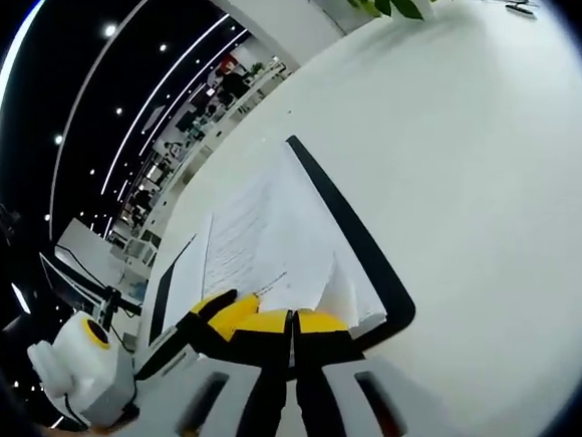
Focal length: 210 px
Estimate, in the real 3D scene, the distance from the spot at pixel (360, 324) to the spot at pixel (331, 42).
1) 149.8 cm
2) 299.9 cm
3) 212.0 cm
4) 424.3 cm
2)
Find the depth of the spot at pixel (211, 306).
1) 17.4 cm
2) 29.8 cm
1)
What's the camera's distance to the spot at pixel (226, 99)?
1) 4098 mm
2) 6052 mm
1)
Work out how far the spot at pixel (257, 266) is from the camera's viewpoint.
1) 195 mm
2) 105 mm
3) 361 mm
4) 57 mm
1)
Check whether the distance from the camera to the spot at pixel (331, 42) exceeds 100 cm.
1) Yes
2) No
1)
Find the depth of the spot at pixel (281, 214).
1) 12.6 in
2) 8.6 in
2)
